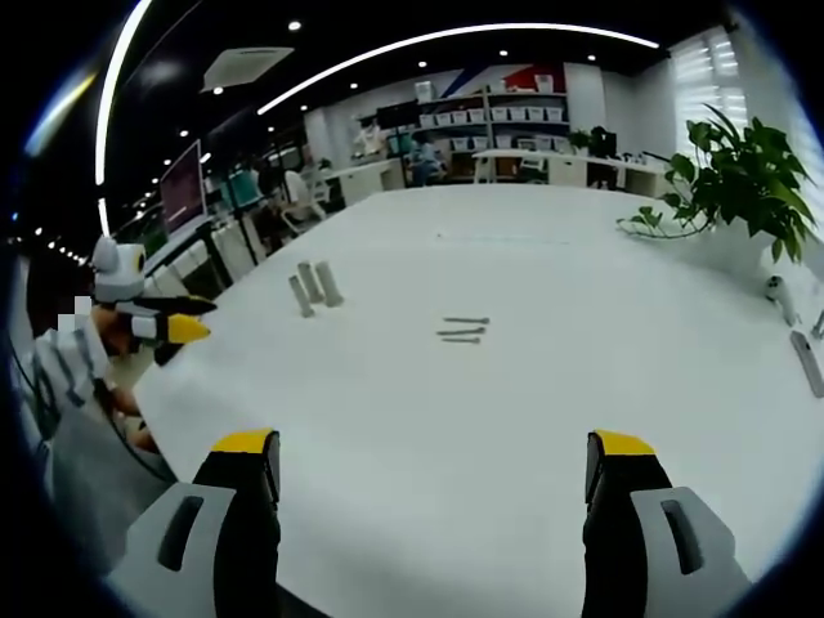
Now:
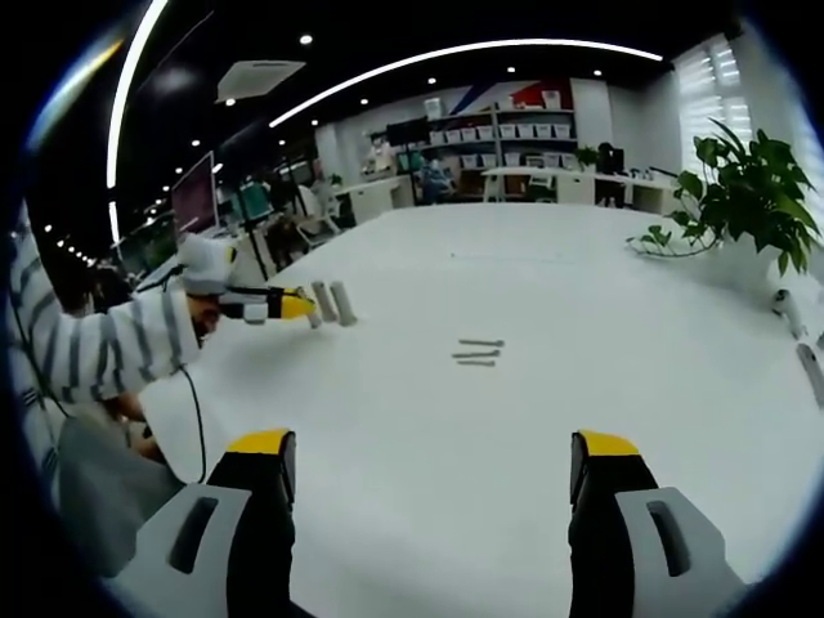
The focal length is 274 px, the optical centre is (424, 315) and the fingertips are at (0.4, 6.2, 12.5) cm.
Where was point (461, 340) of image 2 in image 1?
[446, 318]
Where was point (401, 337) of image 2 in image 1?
[386, 316]
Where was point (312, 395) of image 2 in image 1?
[298, 377]
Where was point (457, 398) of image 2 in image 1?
[441, 375]
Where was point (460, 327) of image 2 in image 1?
[446, 306]
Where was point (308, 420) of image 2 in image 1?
[294, 402]
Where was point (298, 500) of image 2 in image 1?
[281, 499]
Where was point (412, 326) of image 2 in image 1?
[398, 305]
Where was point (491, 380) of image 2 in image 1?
[476, 358]
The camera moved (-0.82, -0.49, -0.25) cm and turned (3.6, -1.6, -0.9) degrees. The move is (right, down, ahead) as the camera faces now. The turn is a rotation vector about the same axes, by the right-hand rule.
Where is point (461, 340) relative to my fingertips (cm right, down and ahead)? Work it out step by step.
In image 1: (446, 318)
Lens distortion: small
Without the rotation = (446, 318) rotated by (-3.6, 1.6, 0.9) degrees = (454, 336)
Parallax in x = 454 - 461 = -7 px, too small to triangulate
Depth ~ 32.3 cm
Right of the camera = (x - centre x) * depth / focal length = (461 - 424) * 32.3 / 274 = 4.4 cm
Down from the camera = (y - centre y) * depth / focal length = (340 - 315) * 32.3 / 274 = 2.9 cm
Offset = (right, down, depth) - fingertips = (4.4, 2.9, 32.3) - (0.4, 6.2, 12.5) = (4.0, -3.3, 19.8) cm
Is that point where the fingertips would close? no
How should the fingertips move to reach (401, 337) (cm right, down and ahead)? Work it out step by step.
In image 1: (386, 316)
Lens distortion: small
Without the rotation = (386, 316) rotated by (-3.6, 1.6, 0.9) degrees = (394, 333)
Parallax in x = 394 - 401 = -7 px, too small to triangulate
Depth ~ 34.6 cm
Right of the camera ~ -3.0 cm
Down from the camera ~ 2.9 cm
Offset = (right, down, depth) - fingertips = (-3.0, 2.9, 34.6) - (0.4, 6.2, 12.5) = (-3.4, -3.3, 22.1) cm
Is that point where the fingertips would close? no
